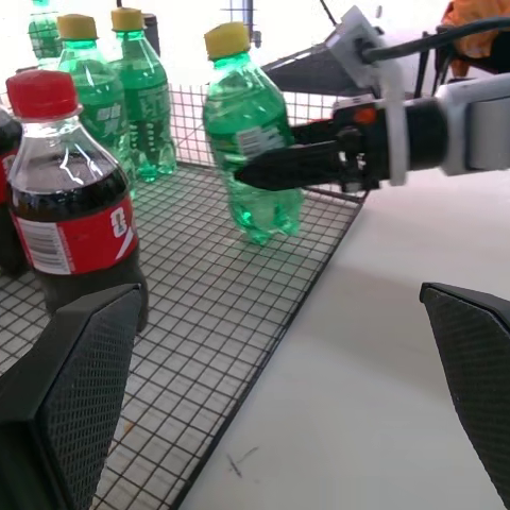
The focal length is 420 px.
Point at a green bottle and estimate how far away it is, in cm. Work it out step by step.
Pixel: (252, 134)
Edges: (227, 24), (268, 238)
Apparent size = sqrt((268 - 227)^2 + (238 - 24)^2) = 218 px
Physical size: about 16.1 cm
Depth = focal length * physical size / apparent size = 420 * 16.1 / 218 = 31.0 cm
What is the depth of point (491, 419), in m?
0.076
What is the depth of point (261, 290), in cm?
30.9
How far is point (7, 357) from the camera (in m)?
0.261
